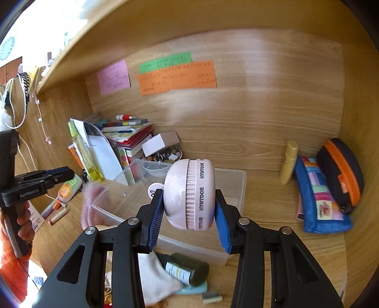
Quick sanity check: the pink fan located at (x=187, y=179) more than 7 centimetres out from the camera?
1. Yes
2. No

1. Yes

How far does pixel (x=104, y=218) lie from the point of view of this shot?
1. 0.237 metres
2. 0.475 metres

1. 0.237 metres

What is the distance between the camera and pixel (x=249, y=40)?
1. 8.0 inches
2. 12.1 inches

1. 8.0 inches

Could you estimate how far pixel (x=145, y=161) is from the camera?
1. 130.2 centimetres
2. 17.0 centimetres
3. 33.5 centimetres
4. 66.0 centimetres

3. 33.5 centimetres

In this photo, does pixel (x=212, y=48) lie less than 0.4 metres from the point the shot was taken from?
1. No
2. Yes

2. Yes

